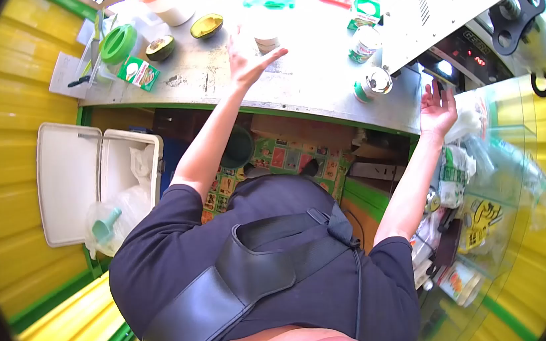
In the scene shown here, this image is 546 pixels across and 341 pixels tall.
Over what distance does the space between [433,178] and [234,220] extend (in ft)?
2.06

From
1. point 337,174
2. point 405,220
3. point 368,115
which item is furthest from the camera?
point 337,174

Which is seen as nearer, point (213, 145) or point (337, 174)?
point (213, 145)

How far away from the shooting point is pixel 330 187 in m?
1.39

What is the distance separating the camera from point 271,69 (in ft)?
1.67

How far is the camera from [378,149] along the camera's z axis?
3.657ft

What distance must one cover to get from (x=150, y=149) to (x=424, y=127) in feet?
2.95

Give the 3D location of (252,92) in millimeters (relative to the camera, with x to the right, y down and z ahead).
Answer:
(-55, -206, 515)

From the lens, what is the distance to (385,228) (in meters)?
0.38

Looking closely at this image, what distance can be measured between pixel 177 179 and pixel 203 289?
27.0 cm

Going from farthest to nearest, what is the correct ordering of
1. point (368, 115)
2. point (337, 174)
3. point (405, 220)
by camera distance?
point (337, 174) → point (368, 115) → point (405, 220)

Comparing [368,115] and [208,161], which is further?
[368,115]

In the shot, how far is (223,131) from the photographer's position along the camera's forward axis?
401mm

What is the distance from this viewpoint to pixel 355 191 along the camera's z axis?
109.8 centimetres

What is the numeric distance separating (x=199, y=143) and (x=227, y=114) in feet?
0.27

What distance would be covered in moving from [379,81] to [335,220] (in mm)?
347

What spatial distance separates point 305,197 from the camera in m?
0.39

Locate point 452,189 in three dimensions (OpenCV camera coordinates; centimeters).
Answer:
(54.3, 6.5, 44.2)

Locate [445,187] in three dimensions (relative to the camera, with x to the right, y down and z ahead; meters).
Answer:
(0.535, 0.060, 0.470)

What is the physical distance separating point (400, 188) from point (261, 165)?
1111mm

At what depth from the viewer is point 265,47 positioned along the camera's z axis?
434 millimetres

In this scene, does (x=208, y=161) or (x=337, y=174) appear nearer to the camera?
(x=208, y=161)

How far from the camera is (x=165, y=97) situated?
0.53 meters
